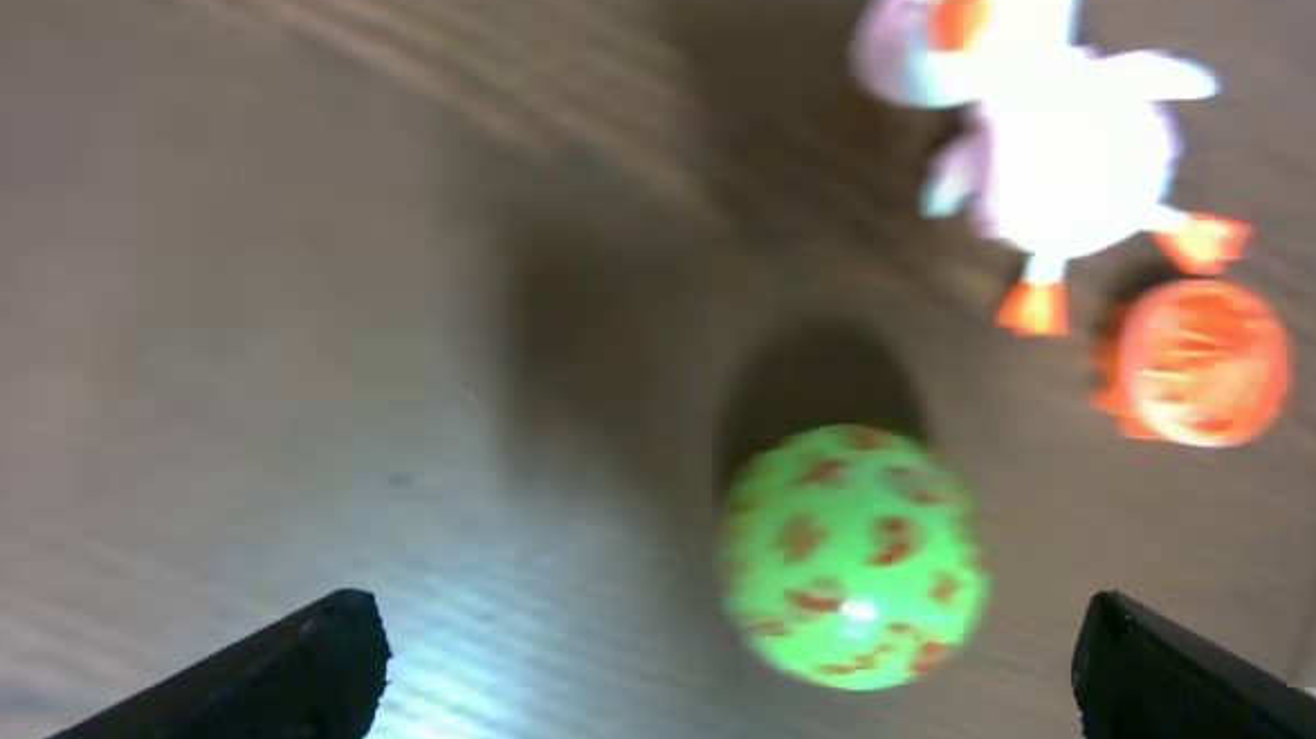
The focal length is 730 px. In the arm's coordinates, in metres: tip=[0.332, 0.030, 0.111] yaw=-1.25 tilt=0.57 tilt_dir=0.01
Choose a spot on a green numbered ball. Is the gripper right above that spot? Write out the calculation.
Green numbered ball: pixel (854, 576)
Spot straight below the gripper: (635, 521)
Gap right in the picture ≈ 0.043 m
Gap up in the picture ≈ -0.005 m
Picture right, in the arm's axes = (cos(yaw), sin(yaw)) = (cos(-1.25), sin(-1.25)) = (0.315, -0.949)
Picture up, in the arm's axes = (-sin(yaw), cos(yaw)) = (0.949, 0.315)
Move = gap right × picture right + gap up × picture up = 0.043 × (0.315, -0.949) + (-0.005) × (0.949, 0.315) = (0.009, -0.042) m
New position = tip + move = (0.332, 0.030) + (0.009, -0.042) = (0.341, -0.012) m
Distance to move = √(0.009² + (-0.042)²) = 0.043 m
Lined up (within 0.02 m)? 0.043 ≥ 0.02, so no
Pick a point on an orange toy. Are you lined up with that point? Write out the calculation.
Orange toy: pixel (1198, 349)
Spot straight below the gripper: (635, 521)
Gap right in the picture ≈ 0.168 m
Gap up in the picture ≈ 0.054 m
Picture right, in the arm's axes = (cos(yaw), sin(yaw)) = (cos(-1.25), sin(-1.25)) = (0.315, -0.949)
Picture up, in the arm's axes = (-sin(yaw), cos(yaw)) = (0.949, 0.315)
Move = gap right × picture right + gap up × picture up = 0.168 × (0.315, -0.949) + 0.054 × (0.949, 0.315) = (0.104, -0.142) m
New position = tip + move = (0.332, 0.030) + (0.104, -0.142) = (0.436, -0.112) m
Distance to move = √(0.104² + (-0.142)²) = 0.176 m
Lined up (within 0.02 m)? 0.176 ≥ 0.02, so no
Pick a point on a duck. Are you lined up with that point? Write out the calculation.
Duck: pixel (1058, 169)
Spot straight below the gripper: (635, 521)
Gap right in the picture ≈ 0.112 m
Gap up in the picture ≈ 0.101 m
Picture right, in the arm's axes = (cos(yaw), sin(yaw)) = (cos(-1.25), sin(-1.25)) = (0.315, -0.949)
Picture up, in the arm's axes = (-sin(yaw), cos(yaw)) = (0.949, 0.315)
Move = gap right × picture right + gap up × picture up = 0.112 × (0.315, -0.949) + 0.101 × (0.949, 0.315) = (0.131, -0.074) m
New position = tip + move = (0.332, 0.030) + (0.131, -0.074) = (0.463, -0.044) m
Distance to move = √(0.131² + (-0.074)²) = 0.150 m
Lined up (within 0.02 m)? 0.150 ≥ 0.02, so no
